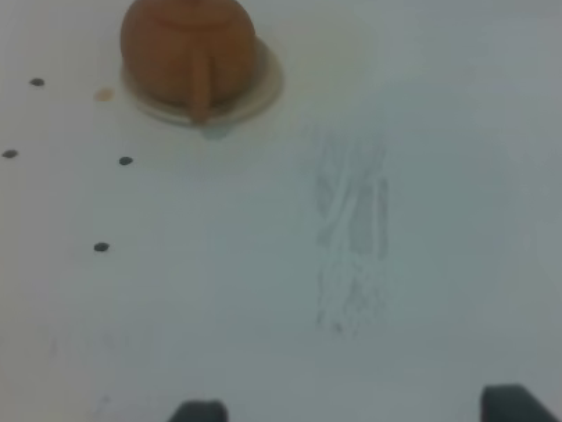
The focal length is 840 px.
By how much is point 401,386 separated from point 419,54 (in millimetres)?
296

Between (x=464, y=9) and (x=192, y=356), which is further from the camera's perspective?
(x=464, y=9)

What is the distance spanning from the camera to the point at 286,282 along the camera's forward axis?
1.498 ft

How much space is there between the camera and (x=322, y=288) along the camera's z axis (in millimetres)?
455

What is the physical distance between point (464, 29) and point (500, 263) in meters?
0.25

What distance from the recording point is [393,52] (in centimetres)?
62.3

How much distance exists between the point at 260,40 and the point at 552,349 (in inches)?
12.29

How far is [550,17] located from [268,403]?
424mm

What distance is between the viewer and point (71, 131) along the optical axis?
0.54m

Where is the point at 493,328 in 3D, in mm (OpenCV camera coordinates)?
(111, 61, 438)

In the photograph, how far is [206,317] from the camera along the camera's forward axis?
438 millimetres

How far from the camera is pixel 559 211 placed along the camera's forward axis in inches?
19.77

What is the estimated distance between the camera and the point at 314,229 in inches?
19.15

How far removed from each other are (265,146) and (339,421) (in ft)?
0.67

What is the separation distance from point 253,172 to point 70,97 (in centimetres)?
14.0

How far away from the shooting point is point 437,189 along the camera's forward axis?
0.51 m

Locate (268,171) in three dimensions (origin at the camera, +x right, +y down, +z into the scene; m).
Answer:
(-0.008, -0.024, 0.521)

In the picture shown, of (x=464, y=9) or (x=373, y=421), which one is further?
(x=464, y=9)

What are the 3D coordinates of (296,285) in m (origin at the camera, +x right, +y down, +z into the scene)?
(0.008, 0.040, 0.455)

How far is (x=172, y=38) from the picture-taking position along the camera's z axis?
0.53 m
